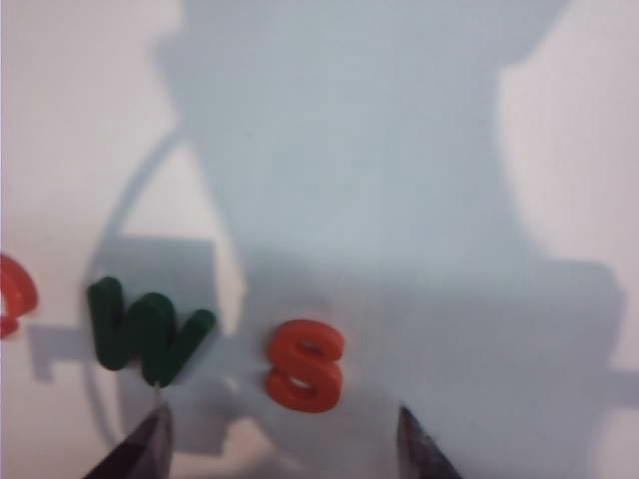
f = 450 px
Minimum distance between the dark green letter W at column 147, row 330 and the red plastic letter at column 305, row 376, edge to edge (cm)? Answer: 1.6
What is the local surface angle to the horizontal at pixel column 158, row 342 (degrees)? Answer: 4
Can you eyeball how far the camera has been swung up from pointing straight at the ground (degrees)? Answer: 16
